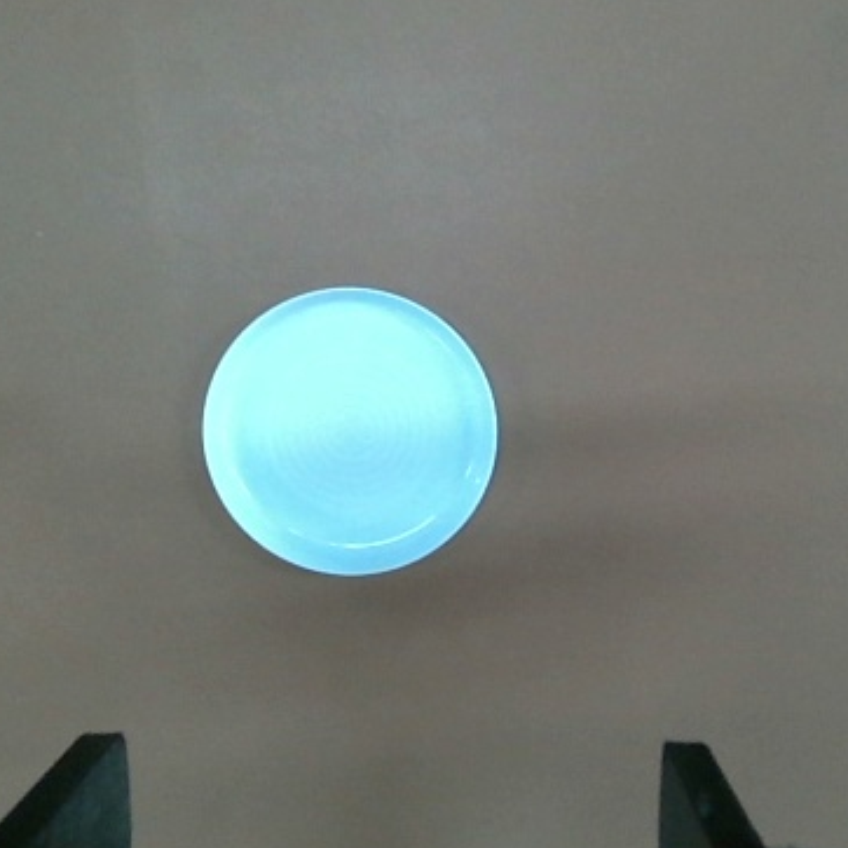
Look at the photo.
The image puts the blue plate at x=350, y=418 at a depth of 0.59m.
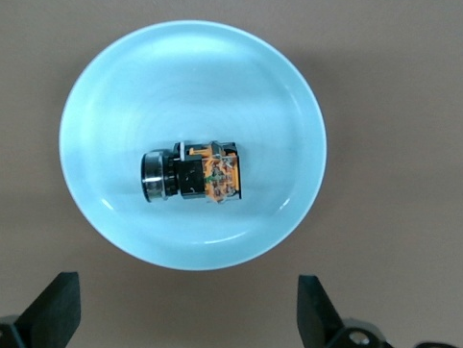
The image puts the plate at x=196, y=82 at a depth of 0.26m.
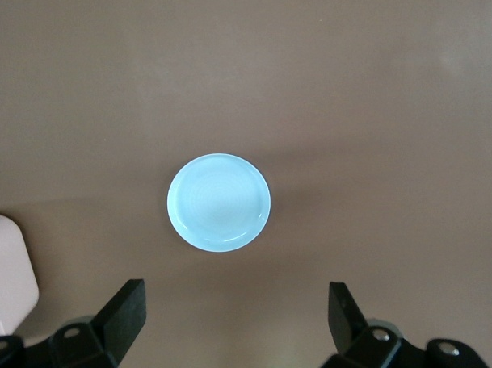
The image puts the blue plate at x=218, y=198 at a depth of 0.58m.
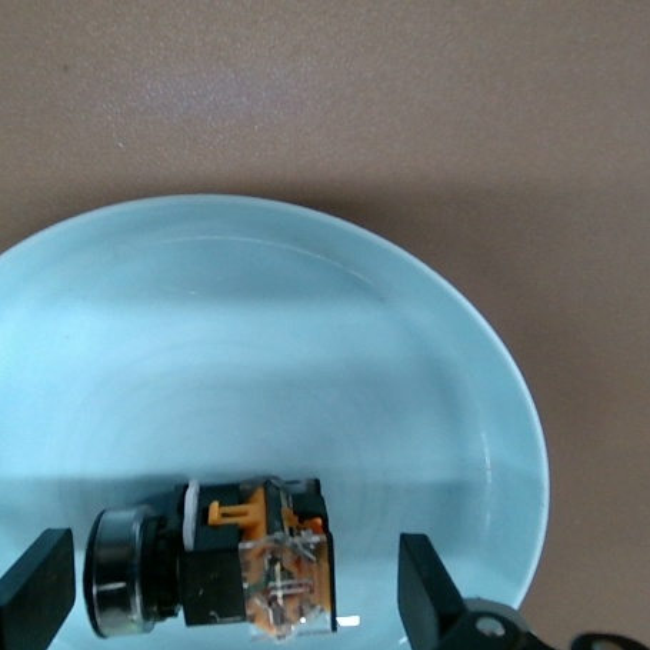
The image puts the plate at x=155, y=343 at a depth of 0.16m.
